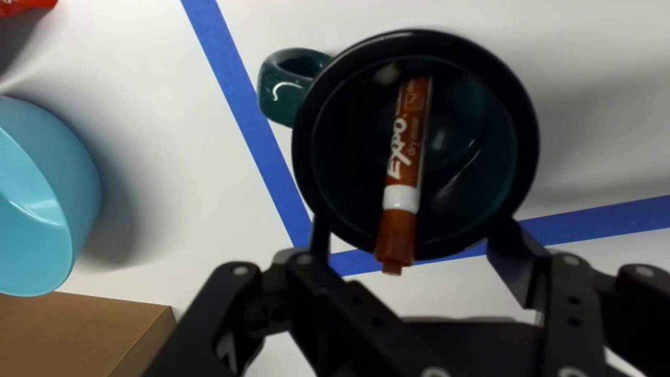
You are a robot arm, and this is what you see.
Looking at the marker at (x=402, y=152), how wide is it?
1.7 centimeters
Compute the depth of the marker at (x=402, y=152) in camera coordinates.
A) 9.1 centimeters B) 18.1 centimeters
B
How far off is the dark blue-green cup at (x=528, y=141) from whoever took this picture?
A) 14.8 centimeters B) 7.7 centimeters
A
